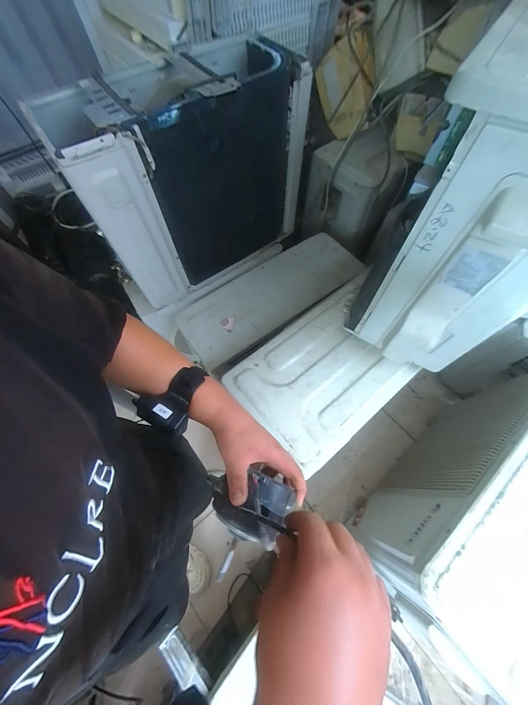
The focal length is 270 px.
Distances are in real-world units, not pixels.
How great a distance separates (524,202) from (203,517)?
1.354m

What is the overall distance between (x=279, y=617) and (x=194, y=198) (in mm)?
863

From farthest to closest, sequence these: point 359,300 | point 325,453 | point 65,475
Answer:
point 359,300, point 325,453, point 65,475

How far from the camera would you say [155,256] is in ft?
2.567

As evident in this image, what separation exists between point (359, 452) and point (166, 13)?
1702 mm

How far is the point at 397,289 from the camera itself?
55.4 cm

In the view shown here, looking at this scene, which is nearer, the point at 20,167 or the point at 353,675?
the point at 353,675

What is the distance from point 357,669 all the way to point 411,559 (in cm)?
60.9

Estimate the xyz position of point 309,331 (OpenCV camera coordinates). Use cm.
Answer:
(13.5, -6.1, 77.9)

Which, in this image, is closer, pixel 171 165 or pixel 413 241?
pixel 413 241

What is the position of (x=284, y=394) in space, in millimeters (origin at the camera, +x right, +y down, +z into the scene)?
(55, 110, 695)

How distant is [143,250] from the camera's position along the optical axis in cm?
74.8

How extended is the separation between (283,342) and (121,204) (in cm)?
52.4

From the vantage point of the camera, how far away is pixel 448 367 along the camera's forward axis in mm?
1283

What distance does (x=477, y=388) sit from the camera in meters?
1.211

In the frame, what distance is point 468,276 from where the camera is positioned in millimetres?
437

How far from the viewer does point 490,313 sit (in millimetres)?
485

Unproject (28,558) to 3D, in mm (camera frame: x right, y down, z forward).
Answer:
(-153, 134, 172)

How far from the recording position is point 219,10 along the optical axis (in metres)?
0.800

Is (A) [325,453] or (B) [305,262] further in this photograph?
(B) [305,262]

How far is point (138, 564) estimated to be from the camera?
29.4 cm

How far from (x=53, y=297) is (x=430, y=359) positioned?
0.737 m

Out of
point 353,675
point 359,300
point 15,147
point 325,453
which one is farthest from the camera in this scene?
point 15,147
